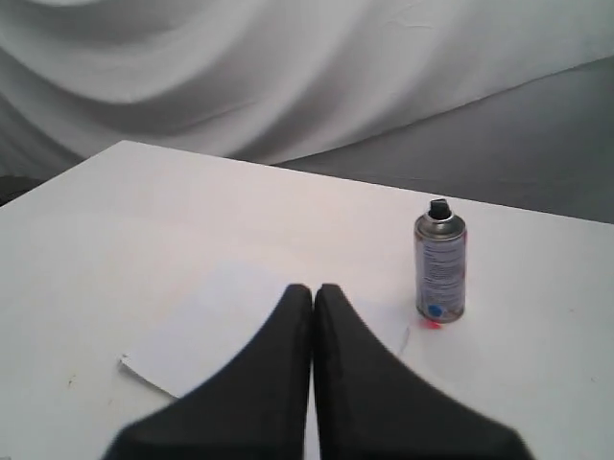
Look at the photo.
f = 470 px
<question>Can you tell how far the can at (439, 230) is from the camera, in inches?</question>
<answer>Roughly 21.0 inches from the viewpoint.</answer>
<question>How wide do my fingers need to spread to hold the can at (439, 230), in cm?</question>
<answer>roughly 5.6 centimetres</answer>
